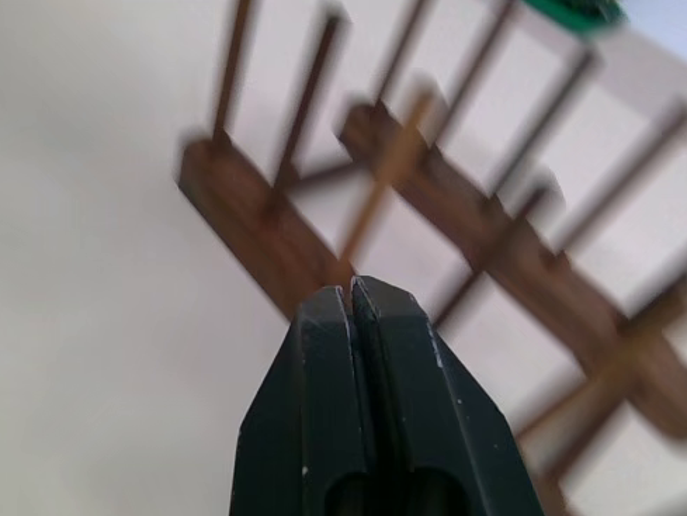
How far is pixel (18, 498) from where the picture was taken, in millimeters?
139 mm

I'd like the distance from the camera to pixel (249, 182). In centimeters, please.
22.8 cm

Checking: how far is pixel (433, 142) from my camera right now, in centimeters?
28.3 cm

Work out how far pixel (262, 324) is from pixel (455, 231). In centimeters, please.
10.6 cm

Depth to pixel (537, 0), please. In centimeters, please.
55.8 cm

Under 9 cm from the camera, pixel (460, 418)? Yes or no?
Yes

